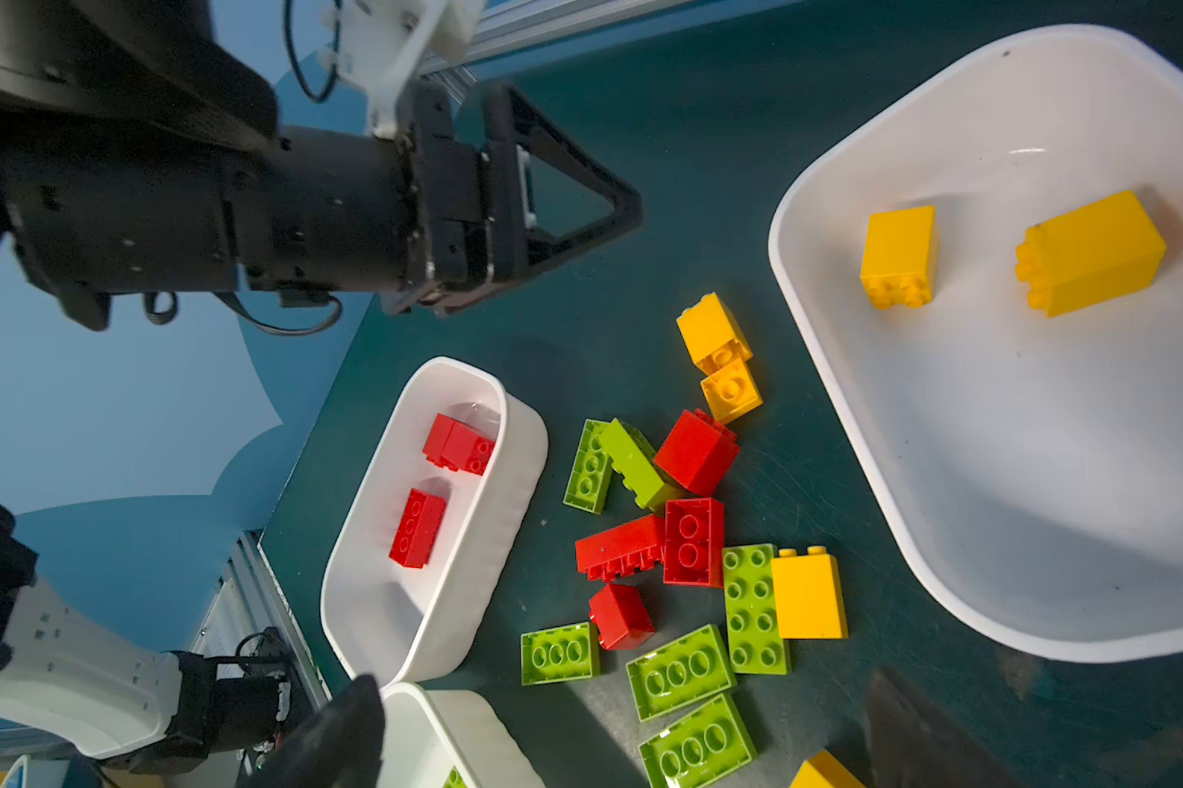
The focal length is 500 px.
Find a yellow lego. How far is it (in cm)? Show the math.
Position in the image: (1088, 256)
Edges: (1072, 212), (1106, 299)
Size in pixels = √((1106 - 1072)² + (299 - 212)²) = 93 px
Physical size ≈ 4.1 cm
Distance = focal length · physical size / size in pixels = 500 · 4.1 / 93 = 22.0 cm
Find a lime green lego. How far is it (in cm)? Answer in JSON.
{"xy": [700, 747], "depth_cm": 27.5}
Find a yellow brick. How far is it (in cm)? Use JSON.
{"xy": [899, 256], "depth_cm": 27.1}
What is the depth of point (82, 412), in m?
0.600
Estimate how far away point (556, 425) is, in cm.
43.4
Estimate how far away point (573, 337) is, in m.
0.454
